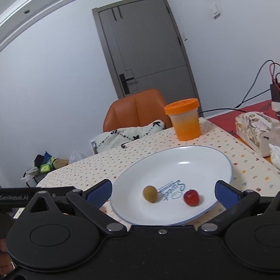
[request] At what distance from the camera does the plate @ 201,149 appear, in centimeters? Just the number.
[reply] 31.0
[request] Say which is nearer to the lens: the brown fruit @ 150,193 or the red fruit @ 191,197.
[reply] red fruit
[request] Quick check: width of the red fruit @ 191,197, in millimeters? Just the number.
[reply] 24
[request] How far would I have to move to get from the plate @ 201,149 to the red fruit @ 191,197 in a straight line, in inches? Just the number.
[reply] 4.7
